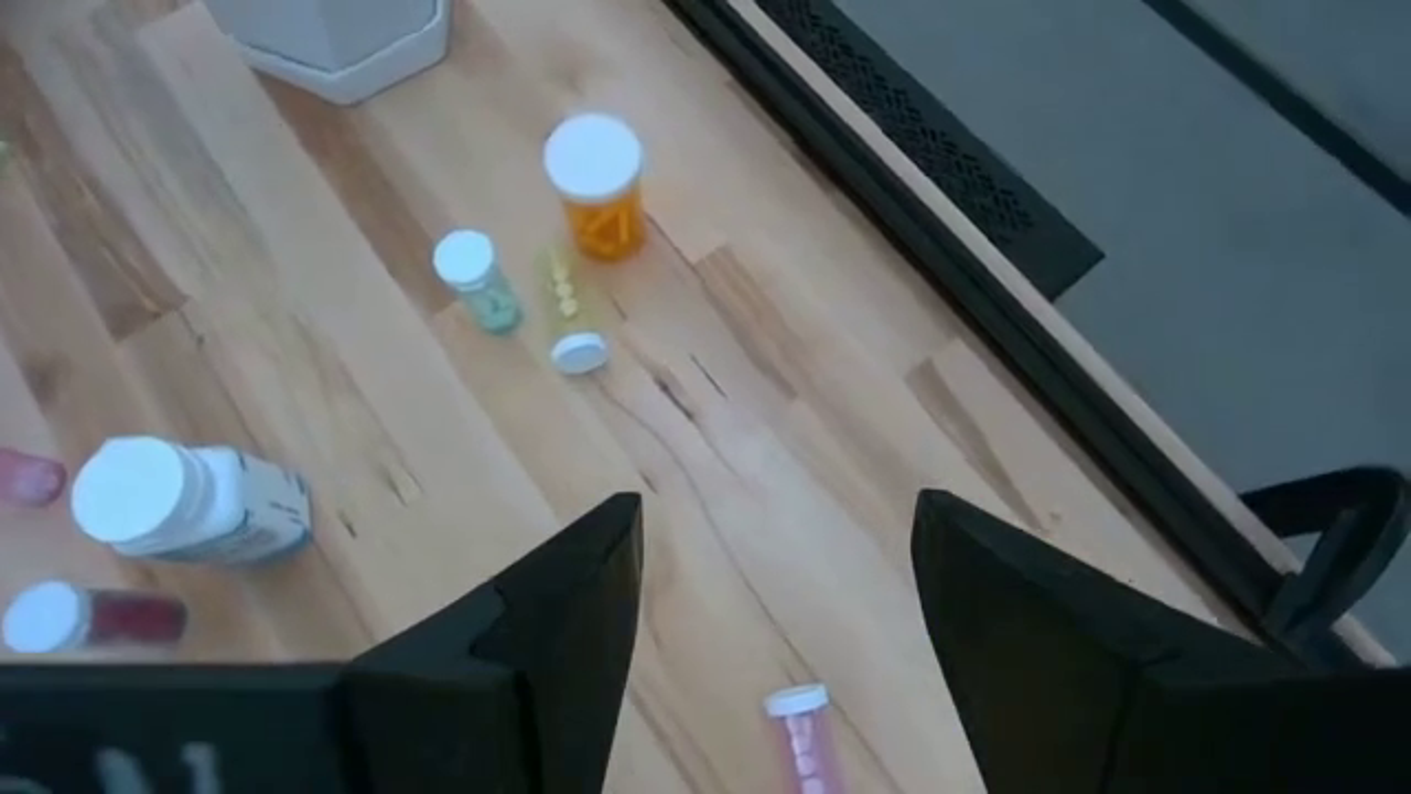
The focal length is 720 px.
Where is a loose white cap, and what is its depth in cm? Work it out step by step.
Pixel: (578, 351)
Edge pixels: (550, 352), (607, 352)
Size in the image = 607 - 550 = 57 px
True size ≈ 2.8 cm
Distance = focal length × true size / size in the image = 720 × 2.8 / 57 = 35.4 cm
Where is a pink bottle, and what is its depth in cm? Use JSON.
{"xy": [799, 735], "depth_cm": 31.1}
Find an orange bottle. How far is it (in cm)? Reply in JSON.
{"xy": [596, 188], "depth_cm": 32.1}
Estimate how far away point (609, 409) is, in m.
0.36
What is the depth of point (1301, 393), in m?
1.24
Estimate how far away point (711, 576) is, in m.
0.33
